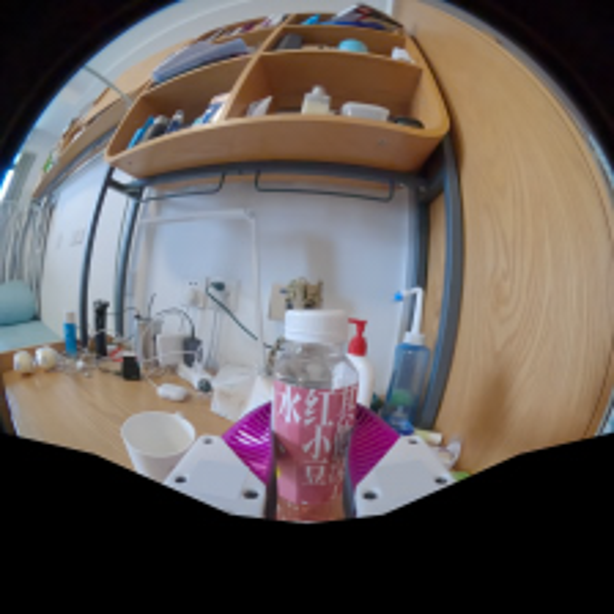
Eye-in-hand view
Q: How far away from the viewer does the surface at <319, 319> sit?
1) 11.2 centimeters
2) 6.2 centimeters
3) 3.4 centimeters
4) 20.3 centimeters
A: 1
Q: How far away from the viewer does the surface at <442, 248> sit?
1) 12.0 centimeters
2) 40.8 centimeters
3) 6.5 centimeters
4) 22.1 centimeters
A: 2
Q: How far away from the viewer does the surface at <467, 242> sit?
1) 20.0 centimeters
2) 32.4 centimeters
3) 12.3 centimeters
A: 2
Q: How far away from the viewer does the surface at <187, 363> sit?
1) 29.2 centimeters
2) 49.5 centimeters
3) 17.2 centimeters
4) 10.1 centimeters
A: 2
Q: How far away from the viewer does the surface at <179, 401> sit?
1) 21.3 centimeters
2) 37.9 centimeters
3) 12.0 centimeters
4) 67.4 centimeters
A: 2
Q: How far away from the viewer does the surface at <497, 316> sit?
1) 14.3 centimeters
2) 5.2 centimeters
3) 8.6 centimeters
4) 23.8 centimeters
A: 4
